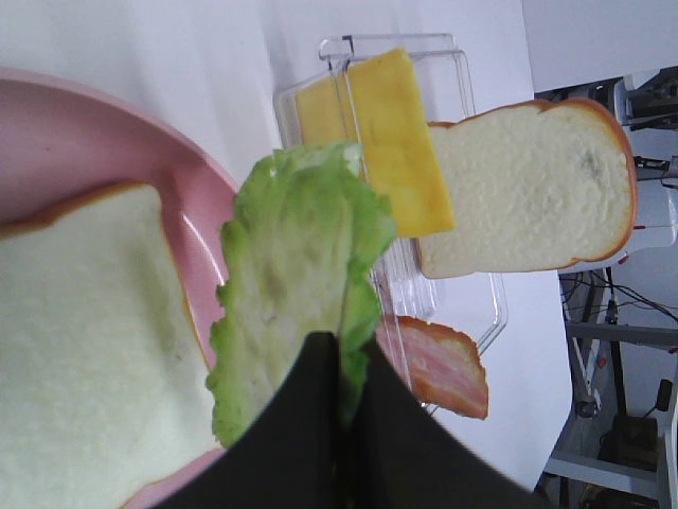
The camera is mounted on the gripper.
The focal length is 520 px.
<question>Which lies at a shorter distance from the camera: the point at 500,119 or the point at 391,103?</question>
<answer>The point at 391,103 is nearer.</answer>
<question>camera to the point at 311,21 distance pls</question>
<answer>Estimated at 0.294m.</answer>
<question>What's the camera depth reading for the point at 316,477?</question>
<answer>0.065m.</answer>
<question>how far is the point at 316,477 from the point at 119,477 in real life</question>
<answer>0.135m or so.</answer>
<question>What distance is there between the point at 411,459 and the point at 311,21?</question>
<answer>Just about 0.269m.</answer>
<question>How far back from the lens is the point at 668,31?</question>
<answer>It's roughly 0.495m from the lens.</answer>
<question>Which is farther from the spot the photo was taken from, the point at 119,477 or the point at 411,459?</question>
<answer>The point at 119,477 is more distant.</answer>
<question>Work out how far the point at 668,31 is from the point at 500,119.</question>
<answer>Straight line: 0.314m.</answer>
